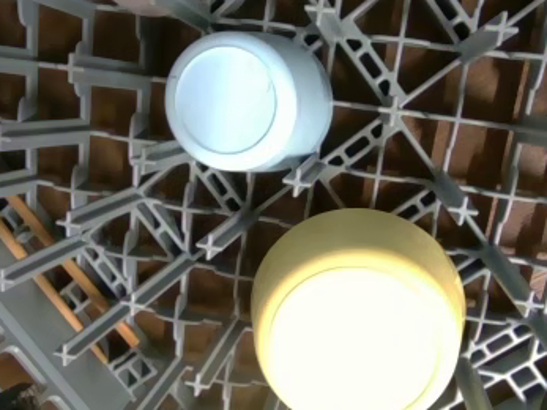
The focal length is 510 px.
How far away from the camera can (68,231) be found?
1.118 ft

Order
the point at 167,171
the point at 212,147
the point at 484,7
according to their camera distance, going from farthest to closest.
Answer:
the point at 167,171
the point at 484,7
the point at 212,147

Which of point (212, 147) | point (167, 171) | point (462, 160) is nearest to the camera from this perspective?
point (212, 147)

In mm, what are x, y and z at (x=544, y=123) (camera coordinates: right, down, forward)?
(141, -42, 262)

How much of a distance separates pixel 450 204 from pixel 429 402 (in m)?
0.104

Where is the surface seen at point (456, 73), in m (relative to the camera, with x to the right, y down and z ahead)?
(0.104, -0.074, 0.290)

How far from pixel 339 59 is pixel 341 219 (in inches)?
3.95

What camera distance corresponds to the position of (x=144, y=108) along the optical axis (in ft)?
1.047

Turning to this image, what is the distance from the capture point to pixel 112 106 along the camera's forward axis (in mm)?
330

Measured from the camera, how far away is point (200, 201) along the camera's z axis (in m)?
0.327

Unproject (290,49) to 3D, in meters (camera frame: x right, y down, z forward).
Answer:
(0.008, -0.068, 0.229)

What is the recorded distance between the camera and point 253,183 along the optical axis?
0.316 m

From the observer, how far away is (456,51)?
0.916ft

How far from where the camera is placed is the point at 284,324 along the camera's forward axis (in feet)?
0.810

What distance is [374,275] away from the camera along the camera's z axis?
0.233 m

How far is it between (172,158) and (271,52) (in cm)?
11.7

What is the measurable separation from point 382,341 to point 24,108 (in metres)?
0.261

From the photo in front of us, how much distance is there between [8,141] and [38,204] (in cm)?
7.1

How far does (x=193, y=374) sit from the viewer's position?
35.2cm

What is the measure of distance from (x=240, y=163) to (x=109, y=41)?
0.526 feet

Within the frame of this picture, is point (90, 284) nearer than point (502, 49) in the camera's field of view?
No

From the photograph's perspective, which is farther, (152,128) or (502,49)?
(152,128)

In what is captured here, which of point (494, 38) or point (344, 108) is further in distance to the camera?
point (344, 108)
